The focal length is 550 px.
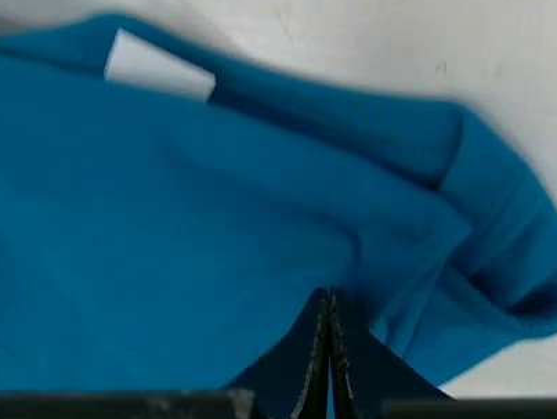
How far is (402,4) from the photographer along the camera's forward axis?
126mm

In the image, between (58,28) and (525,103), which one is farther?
(58,28)

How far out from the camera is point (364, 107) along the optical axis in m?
0.138

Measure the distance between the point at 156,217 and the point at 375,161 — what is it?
62mm

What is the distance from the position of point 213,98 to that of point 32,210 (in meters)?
0.062

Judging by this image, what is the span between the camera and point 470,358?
0.155 metres

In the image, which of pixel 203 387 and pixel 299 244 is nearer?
pixel 299 244

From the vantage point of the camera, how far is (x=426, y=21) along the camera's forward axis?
12.6cm

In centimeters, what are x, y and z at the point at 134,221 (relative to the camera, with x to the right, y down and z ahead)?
(-4.0, 0.4, 15.8)

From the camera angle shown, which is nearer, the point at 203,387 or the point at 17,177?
the point at 17,177

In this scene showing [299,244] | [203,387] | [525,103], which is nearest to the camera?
[525,103]

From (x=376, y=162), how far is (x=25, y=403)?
117mm

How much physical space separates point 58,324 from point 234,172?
9.3 cm

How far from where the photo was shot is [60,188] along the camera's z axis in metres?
0.157

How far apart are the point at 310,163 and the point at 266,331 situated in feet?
0.182

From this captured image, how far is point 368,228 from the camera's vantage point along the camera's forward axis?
0.469ft

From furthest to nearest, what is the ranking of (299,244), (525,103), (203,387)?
(203,387)
(299,244)
(525,103)

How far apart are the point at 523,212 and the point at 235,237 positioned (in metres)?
0.077

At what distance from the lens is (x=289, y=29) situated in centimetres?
13.8

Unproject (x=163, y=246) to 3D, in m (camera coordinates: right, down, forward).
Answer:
(-0.032, 0.011, 0.159)

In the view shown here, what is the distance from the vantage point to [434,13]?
0.124m

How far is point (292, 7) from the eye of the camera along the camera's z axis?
135mm

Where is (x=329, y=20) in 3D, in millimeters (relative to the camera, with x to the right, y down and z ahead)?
(13, -46, 133)
